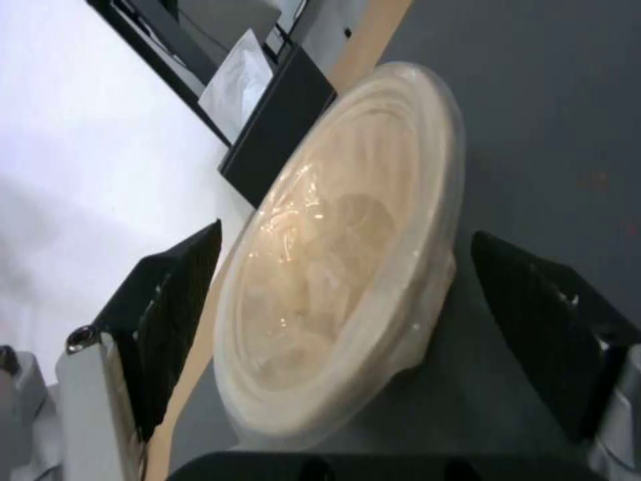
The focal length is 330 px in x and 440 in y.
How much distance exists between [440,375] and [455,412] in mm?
16

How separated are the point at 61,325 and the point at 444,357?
67.3 centimetres

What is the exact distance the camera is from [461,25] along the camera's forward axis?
0.942ft

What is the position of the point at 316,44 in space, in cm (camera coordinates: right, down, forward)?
(-2.8, -128.5, 276.9)

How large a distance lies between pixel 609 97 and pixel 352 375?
0.152m

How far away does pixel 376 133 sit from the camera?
185 millimetres

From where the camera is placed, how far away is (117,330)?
7.6 cm

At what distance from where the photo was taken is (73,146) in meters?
0.547

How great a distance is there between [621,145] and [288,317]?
0.170m

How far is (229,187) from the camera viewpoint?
0.638m

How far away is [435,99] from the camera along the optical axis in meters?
0.116

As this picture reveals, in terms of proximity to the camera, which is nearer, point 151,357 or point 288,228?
point 151,357

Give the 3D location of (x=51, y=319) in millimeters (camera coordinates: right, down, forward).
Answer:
(-476, 100, 565)

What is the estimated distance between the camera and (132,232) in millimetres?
591

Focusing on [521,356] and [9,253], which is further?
[9,253]

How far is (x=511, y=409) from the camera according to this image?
11.8 cm

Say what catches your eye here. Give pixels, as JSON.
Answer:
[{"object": "bowl", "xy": [334, 267]}]
